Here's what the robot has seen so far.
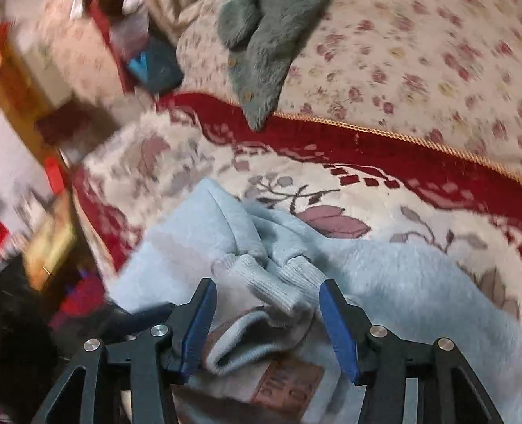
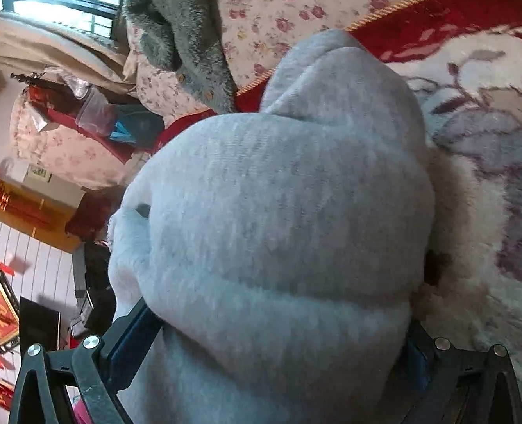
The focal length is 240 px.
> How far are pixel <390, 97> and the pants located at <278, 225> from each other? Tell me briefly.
Looks like 6.4 cm.
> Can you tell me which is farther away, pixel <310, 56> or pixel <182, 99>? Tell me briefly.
The more distant is pixel <182, 99>.
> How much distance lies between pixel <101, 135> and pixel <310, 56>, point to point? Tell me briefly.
Roughly 116.1 cm.
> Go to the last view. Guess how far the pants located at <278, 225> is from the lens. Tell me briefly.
It's 6.4 cm away.
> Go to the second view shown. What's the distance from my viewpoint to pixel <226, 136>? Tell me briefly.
I'd estimate 7.3 cm.
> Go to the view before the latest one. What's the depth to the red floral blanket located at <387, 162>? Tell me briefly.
The red floral blanket located at <387, 162> sits about 31.5 cm away.
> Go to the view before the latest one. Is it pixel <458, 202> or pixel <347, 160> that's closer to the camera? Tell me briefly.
pixel <458, 202>
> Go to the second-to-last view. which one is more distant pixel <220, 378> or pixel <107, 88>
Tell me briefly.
Pixel <107, 88>, by depth.
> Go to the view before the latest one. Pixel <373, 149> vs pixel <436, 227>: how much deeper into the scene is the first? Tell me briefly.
My estimate is 14.3 cm.
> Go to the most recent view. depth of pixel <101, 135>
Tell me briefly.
Maybe 90.0 cm.
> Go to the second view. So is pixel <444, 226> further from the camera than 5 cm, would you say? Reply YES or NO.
YES
